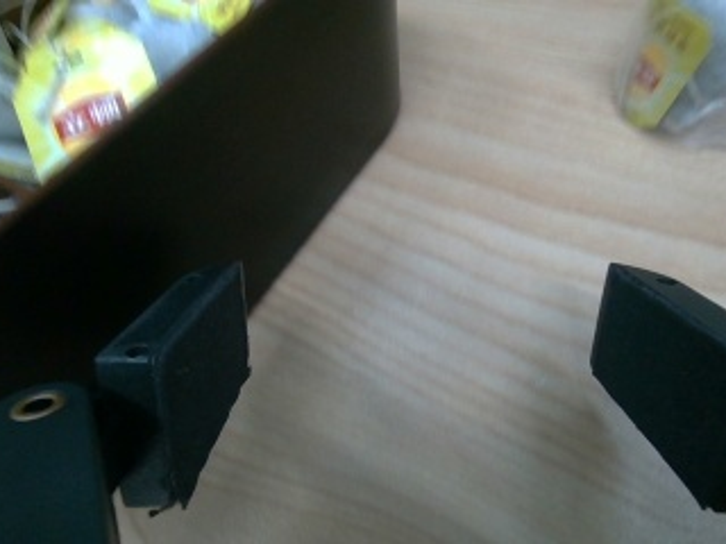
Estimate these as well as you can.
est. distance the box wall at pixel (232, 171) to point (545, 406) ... 0.08 metres
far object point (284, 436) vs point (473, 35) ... Point (473, 35)
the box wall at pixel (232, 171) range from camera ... 0.10 metres
